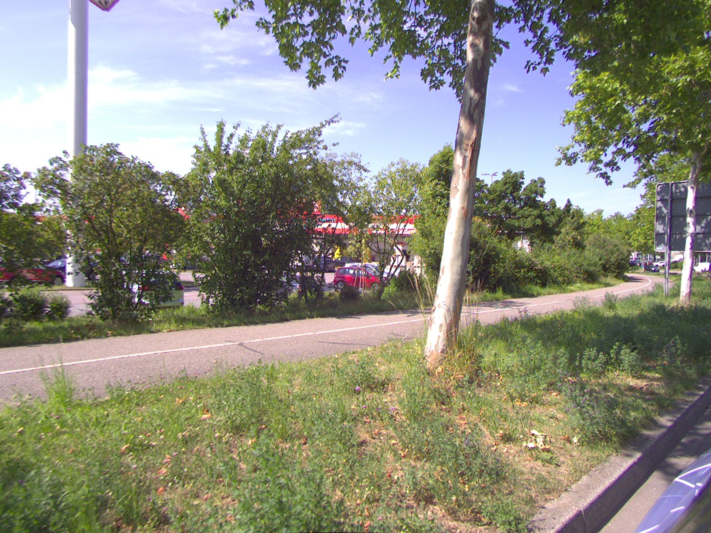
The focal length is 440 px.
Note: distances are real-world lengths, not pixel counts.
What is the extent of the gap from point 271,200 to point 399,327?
4733 mm

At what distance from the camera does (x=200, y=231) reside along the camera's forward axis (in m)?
10.7

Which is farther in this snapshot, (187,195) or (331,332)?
(187,195)

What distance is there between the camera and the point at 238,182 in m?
10.2

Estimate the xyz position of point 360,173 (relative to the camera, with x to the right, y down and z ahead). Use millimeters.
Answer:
(152, -2839, 13969)

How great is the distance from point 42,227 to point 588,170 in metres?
18.4

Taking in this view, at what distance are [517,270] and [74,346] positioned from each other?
69.2ft

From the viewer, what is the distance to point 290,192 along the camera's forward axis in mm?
12380

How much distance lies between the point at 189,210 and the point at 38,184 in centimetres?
342

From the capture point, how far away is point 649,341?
666 cm

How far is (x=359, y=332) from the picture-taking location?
8.87 m

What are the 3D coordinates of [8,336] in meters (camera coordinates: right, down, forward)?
(-5.95, 1.15, 7.30)

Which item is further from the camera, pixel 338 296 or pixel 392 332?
pixel 338 296

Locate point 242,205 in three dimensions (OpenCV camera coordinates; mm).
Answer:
(-2880, -1485, 11118)

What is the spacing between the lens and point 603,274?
110 ft

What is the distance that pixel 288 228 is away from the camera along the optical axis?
1213 cm

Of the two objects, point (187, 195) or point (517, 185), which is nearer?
point (187, 195)

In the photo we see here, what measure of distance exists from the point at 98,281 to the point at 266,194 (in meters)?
4.42

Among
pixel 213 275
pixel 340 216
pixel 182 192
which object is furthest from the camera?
pixel 340 216

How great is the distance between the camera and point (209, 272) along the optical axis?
1209 centimetres

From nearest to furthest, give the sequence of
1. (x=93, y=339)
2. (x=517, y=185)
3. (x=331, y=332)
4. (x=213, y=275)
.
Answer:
(x=93, y=339) → (x=331, y=332) → (x=213, y=275) → (x=517, y=185)

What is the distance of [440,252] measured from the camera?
760 inches

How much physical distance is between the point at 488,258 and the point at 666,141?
776 cm
